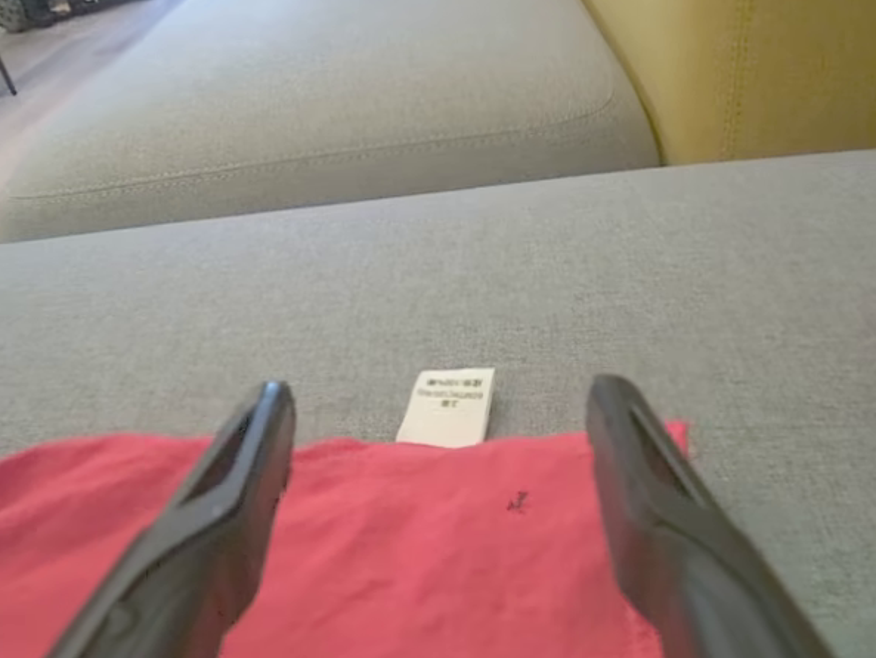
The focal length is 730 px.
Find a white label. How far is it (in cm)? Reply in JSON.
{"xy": [451, 398], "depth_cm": 23.3}
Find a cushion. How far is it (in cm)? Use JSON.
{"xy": [386, 65], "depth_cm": 61.8}
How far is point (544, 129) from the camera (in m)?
0.553
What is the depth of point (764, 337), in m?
0.242
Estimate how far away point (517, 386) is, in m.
0.239
